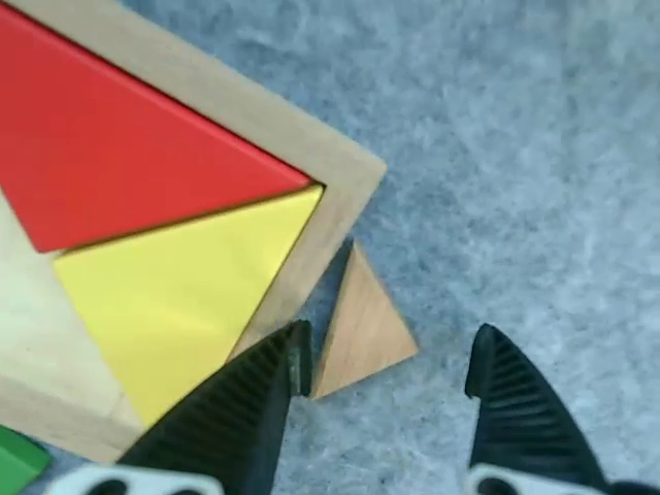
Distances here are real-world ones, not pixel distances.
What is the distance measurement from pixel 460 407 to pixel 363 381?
30 mm

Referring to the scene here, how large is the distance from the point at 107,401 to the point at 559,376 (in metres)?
0.13

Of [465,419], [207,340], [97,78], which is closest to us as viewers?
[97,78]

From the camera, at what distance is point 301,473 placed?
0.488 ft

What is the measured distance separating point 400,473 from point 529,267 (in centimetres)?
7.8

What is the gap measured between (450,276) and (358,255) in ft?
0.09

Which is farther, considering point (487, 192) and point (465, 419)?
point (465, 419)

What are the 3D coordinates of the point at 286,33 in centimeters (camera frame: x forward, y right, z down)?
(9.9, -1.2, -4.5)

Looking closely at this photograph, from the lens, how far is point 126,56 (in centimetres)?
9.3

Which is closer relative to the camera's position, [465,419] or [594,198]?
[594,198]

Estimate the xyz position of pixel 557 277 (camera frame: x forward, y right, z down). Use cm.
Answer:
(12.0, 5.5, 0.8)

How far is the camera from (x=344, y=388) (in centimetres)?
13.5

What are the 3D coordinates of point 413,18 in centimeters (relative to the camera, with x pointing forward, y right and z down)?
(9.7, 1.5, -4.8)

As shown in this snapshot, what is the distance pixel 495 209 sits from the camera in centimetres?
11.4

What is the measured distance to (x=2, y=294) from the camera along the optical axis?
12.2cm

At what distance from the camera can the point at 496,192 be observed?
0.11 meters

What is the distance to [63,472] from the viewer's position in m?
0.15

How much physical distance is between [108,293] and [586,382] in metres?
0.13

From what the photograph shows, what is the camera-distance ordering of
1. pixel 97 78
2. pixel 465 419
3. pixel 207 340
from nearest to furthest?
1. pixel 97 78
2. pixel 207 340
3. pixel 465 419

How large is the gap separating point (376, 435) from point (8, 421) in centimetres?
10.7

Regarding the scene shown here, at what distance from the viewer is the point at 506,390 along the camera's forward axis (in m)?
0.09

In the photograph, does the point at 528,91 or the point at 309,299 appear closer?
the point at 528,91

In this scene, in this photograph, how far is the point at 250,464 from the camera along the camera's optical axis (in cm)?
8.1
